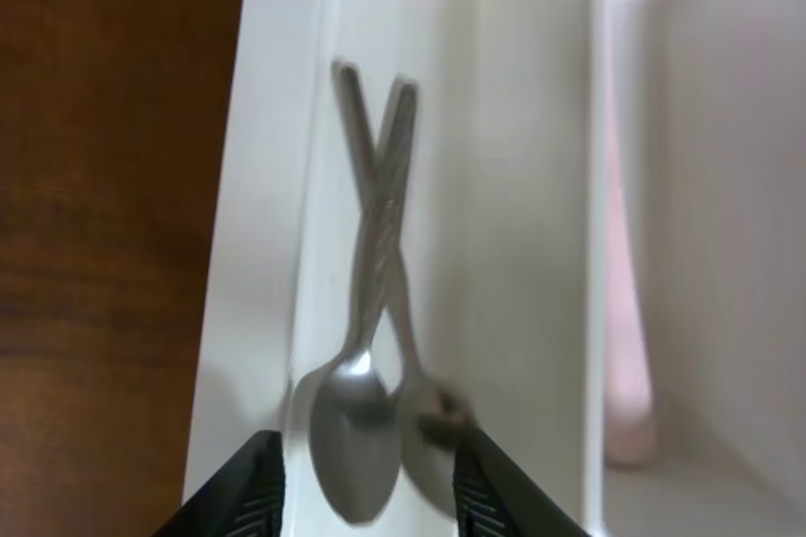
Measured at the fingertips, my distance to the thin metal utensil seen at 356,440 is 5.2 cm.
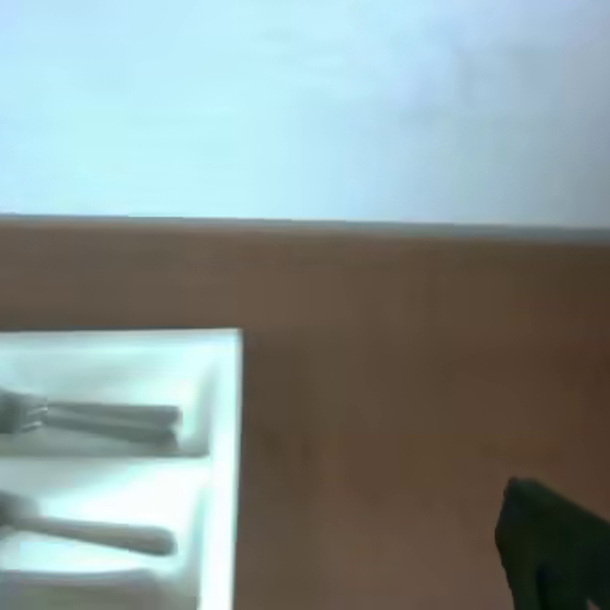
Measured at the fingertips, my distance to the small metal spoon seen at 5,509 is 39.2 cm.
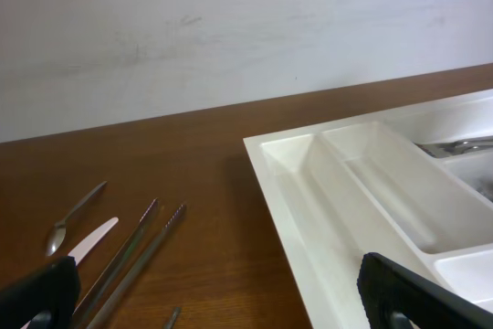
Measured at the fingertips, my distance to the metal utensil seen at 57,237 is 34.2 cm.
